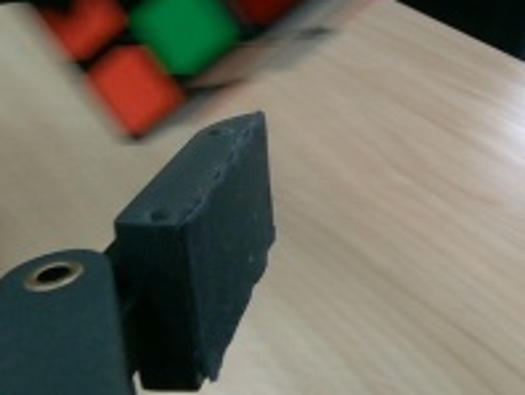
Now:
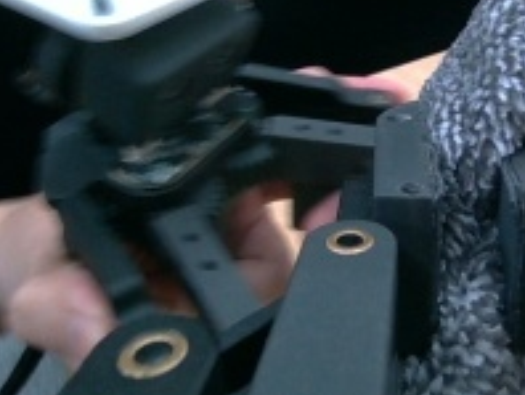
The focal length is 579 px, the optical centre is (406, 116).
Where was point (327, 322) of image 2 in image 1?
on the gripper
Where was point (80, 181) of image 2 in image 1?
out of view
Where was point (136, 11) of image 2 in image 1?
out of view
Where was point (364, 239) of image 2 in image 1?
on the gripper
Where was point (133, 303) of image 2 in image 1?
out of view
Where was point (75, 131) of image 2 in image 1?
out of view
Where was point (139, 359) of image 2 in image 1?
on the gripper
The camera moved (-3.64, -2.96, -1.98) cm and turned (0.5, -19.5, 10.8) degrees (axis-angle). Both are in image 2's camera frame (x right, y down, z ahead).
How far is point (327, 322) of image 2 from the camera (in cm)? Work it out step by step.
Same point in image 1: it moves with the camera, so can't triangulate
Depth by eye ~ 5.7 cm
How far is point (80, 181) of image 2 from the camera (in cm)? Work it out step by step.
Same point in image 1: out of view, so can't triangulate
Depth by eye ~ 14.5 cm
